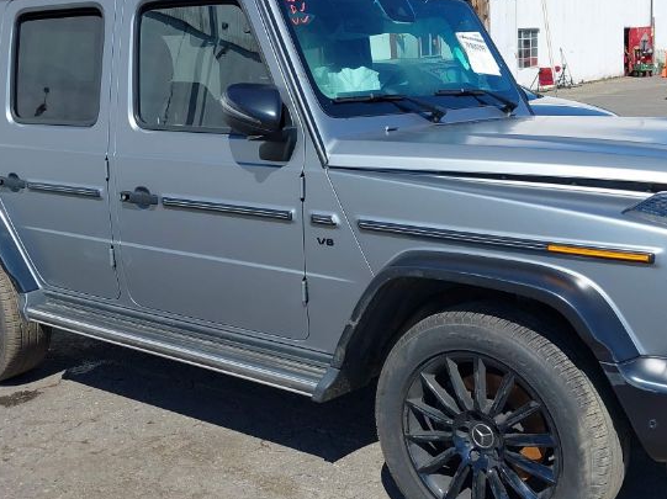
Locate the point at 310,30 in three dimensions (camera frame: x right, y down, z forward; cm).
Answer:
(-9, -88, 359)

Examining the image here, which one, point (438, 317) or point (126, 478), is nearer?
point (438, 317)

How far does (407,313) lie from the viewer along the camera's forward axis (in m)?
3.32

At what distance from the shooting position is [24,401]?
488 centimetres

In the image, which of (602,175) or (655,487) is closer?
(602,175)

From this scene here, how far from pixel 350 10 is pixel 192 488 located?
6.94 ft

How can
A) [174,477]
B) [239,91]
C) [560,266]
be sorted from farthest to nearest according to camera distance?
[174,477]
[239,91]
[560,266]

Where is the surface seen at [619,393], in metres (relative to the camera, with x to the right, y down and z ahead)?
(0.85, 0.43, 2.65)

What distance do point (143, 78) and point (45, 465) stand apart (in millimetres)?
1779

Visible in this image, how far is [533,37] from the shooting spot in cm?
2656

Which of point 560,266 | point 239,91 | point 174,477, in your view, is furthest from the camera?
point 174,477

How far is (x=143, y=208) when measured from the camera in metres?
3.96

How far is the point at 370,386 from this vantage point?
15.4ft

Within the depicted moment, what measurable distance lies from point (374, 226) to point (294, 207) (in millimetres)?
380

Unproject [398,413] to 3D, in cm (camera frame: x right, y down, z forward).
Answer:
(23, 58, 320)

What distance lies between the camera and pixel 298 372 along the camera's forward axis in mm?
3484

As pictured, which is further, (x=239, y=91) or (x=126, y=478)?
(x=126, y=478)

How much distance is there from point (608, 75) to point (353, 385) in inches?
1166

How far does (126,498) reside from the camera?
3.73m

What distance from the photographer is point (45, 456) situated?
417cm

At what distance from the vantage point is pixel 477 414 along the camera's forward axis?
9.97 ft

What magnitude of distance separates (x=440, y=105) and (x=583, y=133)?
70 cm

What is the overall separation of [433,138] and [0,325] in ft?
8.82
